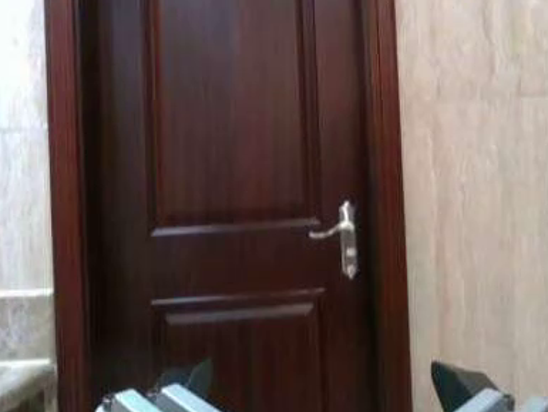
1. Give me the depth of point (x=510, y=241). (Unit: millimeters) Just the number.
1041
2. Give me the range from the camera to point (x=143, y=243). (Unit: millimeters) Just the number.
1152
3. From this vantage point, how far off is point (x=158, y=69), in millimeters? Just the number.
1167
4. Estimate how far from the lens point (x=449, y=253) is. (Unit: millimeters) Just the number.
1044
5. what is distance of point (x=513, y=83) to the camera
(Unit: millimeters) Just the number.
1061
